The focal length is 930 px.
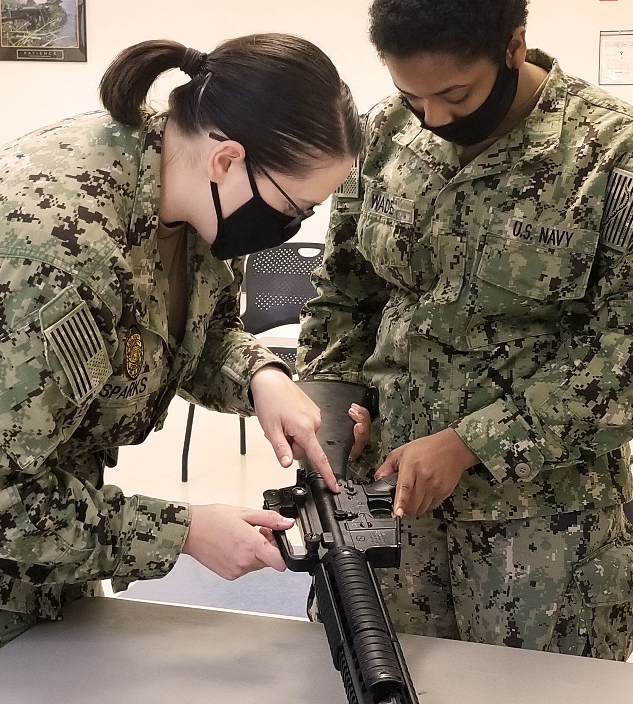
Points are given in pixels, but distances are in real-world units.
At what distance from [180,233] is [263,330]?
2.75 m

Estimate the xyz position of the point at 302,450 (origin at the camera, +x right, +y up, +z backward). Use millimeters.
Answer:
(-21, -142, -1332)

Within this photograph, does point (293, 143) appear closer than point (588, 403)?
Yes

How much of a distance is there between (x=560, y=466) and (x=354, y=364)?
17.1 inches

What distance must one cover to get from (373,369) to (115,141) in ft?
2.30

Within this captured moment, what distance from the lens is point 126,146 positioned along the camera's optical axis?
3.57 ft

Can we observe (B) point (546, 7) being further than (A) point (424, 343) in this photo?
Yes

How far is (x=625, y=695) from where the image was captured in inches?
42.6

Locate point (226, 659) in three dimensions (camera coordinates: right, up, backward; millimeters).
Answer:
(-111, -379, -1148)

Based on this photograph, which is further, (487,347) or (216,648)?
(487,347)

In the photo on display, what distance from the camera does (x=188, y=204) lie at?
1155mm

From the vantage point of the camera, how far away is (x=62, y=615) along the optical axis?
124cm

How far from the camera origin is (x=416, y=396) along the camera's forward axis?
59.8 inches

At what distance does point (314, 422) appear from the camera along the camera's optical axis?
1.33 meters

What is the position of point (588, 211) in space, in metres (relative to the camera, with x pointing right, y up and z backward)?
(0.39, 0.20, -1.35)

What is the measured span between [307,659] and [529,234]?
0.69m

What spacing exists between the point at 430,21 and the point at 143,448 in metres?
3.25

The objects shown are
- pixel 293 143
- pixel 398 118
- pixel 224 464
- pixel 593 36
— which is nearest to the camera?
pixel 293 143

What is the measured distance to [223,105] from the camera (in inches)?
42.9

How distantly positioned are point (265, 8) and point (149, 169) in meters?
5.55

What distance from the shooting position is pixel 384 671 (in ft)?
2.94

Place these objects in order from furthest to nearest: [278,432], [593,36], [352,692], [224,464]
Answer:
[593,36], [224,464], [278,432], [352,692]

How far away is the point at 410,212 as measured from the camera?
1.48 metres
